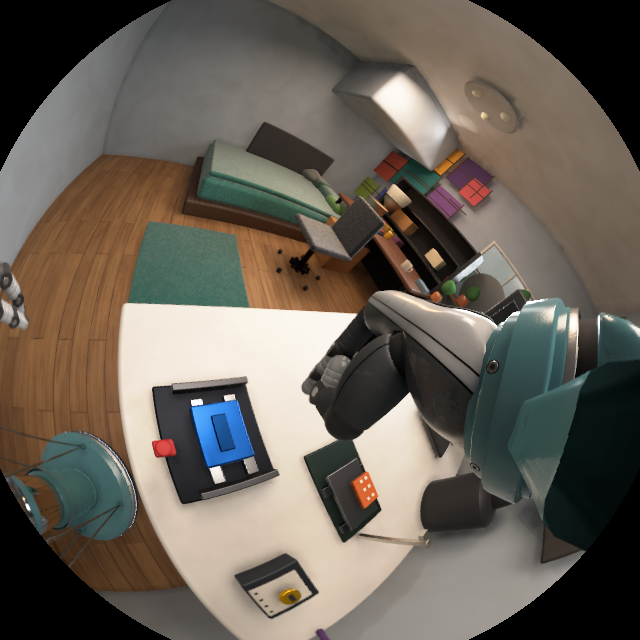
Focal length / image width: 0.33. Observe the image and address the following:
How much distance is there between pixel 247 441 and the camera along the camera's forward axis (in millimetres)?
341

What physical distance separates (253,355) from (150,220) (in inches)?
71.81

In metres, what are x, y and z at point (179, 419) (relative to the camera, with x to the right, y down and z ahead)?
(-0.283, 0.200, 0.330)

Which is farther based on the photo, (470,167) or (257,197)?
(470,167)

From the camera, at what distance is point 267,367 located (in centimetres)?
55.3

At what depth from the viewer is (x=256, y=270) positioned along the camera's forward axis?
1832mm

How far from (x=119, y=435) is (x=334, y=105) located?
4.169 metres

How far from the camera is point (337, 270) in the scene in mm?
2706

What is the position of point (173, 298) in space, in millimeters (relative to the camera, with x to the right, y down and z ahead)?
(-968, -142, 1170)

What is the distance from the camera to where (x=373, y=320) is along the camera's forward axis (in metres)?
0.113

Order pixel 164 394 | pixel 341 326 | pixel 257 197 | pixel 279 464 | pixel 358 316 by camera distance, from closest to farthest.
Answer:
pixel 358 316 < pixel 164 394 < pixel 279 464 < pixel 341 326 < pixel 257 197

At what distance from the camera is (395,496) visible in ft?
1.721

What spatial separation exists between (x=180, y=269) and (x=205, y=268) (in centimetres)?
20.9

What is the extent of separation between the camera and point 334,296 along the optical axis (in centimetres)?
237.5

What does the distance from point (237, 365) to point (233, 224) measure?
78.88 inches

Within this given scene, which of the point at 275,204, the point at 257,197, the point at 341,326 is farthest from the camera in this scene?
the point at 275,204

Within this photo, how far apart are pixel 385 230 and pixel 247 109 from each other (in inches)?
104.19

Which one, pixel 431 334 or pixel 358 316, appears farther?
pixel 358 316

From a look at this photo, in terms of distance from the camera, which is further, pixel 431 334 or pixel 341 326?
pixel 341 326

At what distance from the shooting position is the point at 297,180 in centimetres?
257.9

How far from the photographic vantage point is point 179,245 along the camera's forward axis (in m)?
1.398

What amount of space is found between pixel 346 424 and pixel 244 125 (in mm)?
3466

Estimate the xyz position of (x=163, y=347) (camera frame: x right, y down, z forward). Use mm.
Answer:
(-363, 64, 398)
